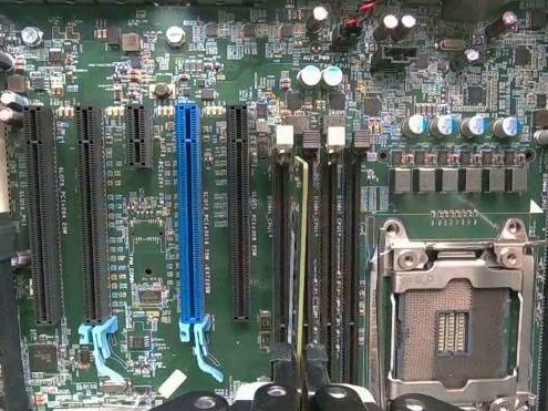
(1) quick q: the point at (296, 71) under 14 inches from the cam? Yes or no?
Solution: Yes
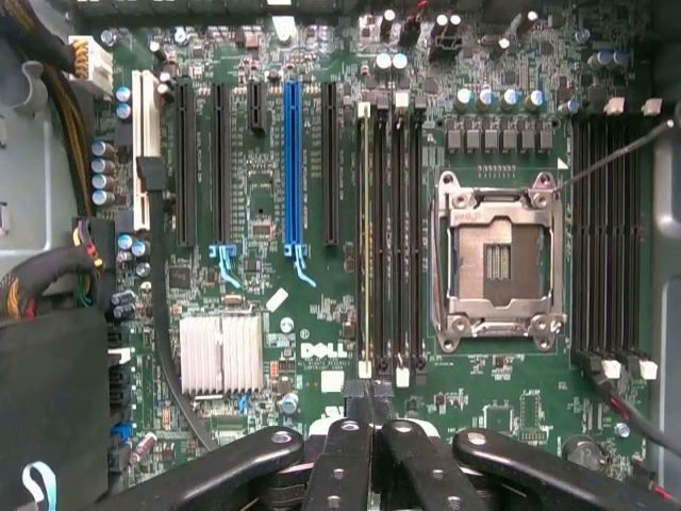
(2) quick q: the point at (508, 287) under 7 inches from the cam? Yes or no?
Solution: No
